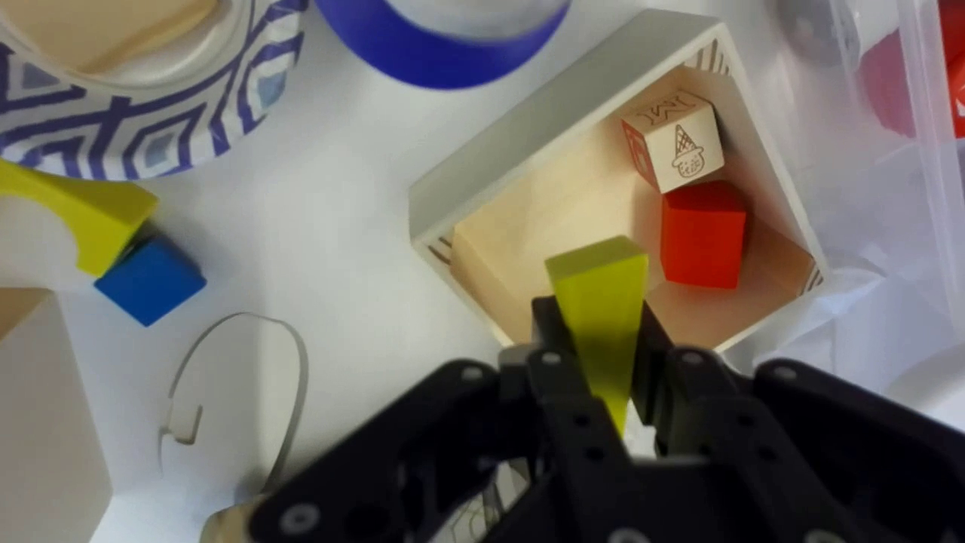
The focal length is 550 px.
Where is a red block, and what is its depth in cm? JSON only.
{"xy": [705, 210], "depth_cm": 24.9}
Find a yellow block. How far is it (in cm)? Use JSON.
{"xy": [598, 274], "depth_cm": 14.3}
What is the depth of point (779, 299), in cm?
24.6
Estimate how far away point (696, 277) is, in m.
0.267
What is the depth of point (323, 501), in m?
0.085
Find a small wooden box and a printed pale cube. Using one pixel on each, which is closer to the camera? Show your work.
Small wooden box: pixel (540, 191), depth ≈ 26.8 cm
Printed pale cube: pixel (672, 134), depth ≈ 23.0 cm
Depths: 23.0 < 26.8
Closer to the camera: printed pale cube
